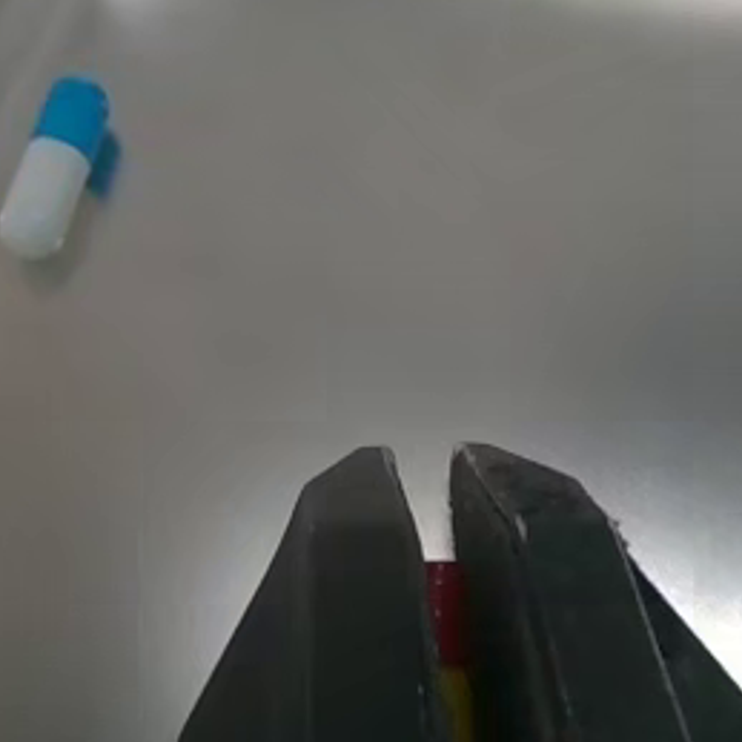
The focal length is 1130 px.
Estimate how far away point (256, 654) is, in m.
0.07
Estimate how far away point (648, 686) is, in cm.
6.4
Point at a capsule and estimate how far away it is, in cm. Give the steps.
Position in the image: (75, 116)
Edges: (20, 253), (91, 81)
Size in the image = sqrt((91 - 20)**2 + (253 - 81)**2) = 186 px
Actual size ~ 2.1 cm
Depth = focal length * actual size / size in the image = 1130 * 2.1 / 186 = 12.8 cm
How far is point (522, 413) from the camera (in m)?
0.11
